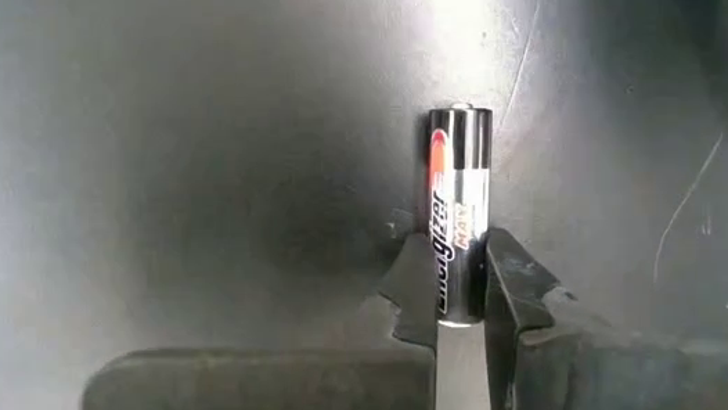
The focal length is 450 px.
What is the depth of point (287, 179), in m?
0.109
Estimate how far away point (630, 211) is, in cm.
11.6
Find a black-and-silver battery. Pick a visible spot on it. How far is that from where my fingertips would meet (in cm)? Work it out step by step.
Where the fingertips would meet: pixel (437, 255), depth ≈ 10.9 cm
Black-and-silver battery: pixel (460, 122), depth ≈ 9.8 cm
Ahead = object depth − fingertip depth = 9.8 − 10.9 = -1.1 cm
Right of the fingertips ≈ 0.4 cm
Down from the fingertips ≈ -3.1 cm
Total distance = √(ahead² + right² + down²) = √((-1.1)² + 0.4² + (-3.1)²) = 3.3 cm
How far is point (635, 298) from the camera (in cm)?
12.0
